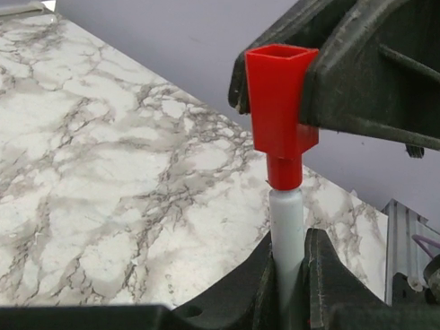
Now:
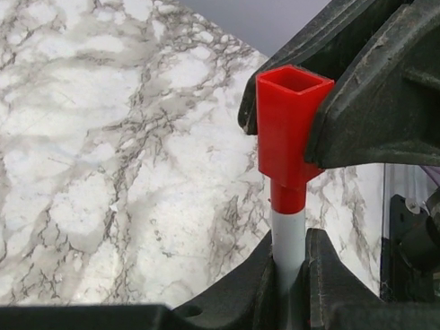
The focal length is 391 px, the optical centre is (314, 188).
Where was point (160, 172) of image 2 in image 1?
[178, 236]
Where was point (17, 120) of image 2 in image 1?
[65, 186]
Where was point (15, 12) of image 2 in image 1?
[77, 107]
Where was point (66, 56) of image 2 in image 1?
[111, 140]
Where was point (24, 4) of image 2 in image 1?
[85, 102]
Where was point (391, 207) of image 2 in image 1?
[393, 284]
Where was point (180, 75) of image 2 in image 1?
[203, 160]
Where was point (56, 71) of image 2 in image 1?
[101, 151]
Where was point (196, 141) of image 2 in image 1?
[212, 212]
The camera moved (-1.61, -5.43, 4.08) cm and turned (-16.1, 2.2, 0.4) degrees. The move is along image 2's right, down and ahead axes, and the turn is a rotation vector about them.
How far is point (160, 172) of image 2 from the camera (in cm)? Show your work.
Same point in image 1: (178, 236)
Lens distortion: small
Without the rotation = (178, 236) rotated by (16.1, -2.2, -0.4) degrees = (160, 126)
Parallax in y = 126 - 172 = -46 px
Pixels from centre = 126 - 188 = -62 px
Depth = (focal length * move down - pixels from centre * move ahead) / parallax = (391 * (-5.43) - (-62) * 4.08) / (-46) = (-2123.13 - (-252.96)) / (-46) = -1870.17 / (-46) = 40.7 cm
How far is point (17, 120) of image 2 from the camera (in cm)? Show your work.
Same point in image 1: (65, 186)
Lens distortion: small
Without the rotation = (65, 186) rotated by (16.1, -2.2, -0.4) degrees = (32, 73)
Parallax in y = 73 - 120 = -47 px
Pixels from centre = 73 - 188 = -115 px
Depth = (focal length * move down - pixels from centre * move ahead) / parallax = (391 * (-5.43) - (-115) * 4.08) / (-47) = (-2123.13 - (-469.2)) / (-47) = -1653.93 / (-47) = 35.2 cm
